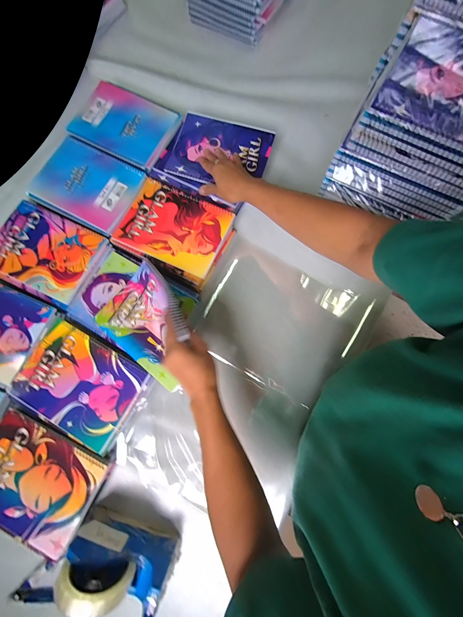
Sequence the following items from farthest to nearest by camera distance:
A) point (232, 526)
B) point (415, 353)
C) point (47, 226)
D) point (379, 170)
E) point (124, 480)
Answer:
point (47, 226), point (124, 480), point (379, 170), point (232, 526), point (415, 353)

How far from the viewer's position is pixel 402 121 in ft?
0.884

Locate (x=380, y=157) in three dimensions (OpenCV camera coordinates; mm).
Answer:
(205, -208, 314)

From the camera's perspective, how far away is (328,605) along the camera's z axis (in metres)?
0.165

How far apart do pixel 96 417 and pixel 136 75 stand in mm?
779

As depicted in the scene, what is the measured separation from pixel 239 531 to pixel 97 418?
27.6cm

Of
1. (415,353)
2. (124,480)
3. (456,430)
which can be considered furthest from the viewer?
(124,480)

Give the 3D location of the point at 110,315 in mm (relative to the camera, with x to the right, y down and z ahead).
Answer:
(-222, 12, 418)

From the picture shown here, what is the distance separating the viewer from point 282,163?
1.728 feet

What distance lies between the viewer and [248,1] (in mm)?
512

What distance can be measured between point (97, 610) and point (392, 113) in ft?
2.297

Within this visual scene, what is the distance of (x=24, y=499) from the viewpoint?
36.4 cm

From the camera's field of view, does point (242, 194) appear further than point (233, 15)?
No

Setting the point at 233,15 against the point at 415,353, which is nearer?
the point at 415,353

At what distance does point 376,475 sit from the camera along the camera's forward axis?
188mm

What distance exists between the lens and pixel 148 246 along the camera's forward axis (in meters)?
0.442

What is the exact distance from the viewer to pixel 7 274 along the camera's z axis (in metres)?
0.431

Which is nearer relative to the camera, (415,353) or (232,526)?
(415,353)

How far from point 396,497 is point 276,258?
16.01 inches

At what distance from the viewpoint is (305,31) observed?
58.4 cm

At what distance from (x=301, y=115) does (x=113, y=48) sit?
505mm

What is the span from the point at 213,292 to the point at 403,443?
0.374 metres

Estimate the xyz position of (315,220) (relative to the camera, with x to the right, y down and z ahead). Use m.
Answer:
(0.123, -0.128, 0.333)
